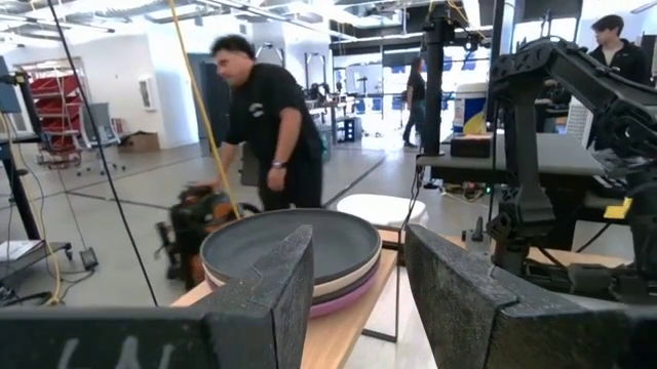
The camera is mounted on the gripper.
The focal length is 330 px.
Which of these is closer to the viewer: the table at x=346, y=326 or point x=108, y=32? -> the table at x=346, y=326
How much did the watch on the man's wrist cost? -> The photo can't show what it cost, so I can't tell.
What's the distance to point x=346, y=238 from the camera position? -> approximately 0.39 m
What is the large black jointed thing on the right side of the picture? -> It is a black robot arm.
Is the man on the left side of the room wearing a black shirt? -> Yes, he is wearing a black short-sleeved shirt.
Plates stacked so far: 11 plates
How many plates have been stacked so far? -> 11 plates have been stacked so far.
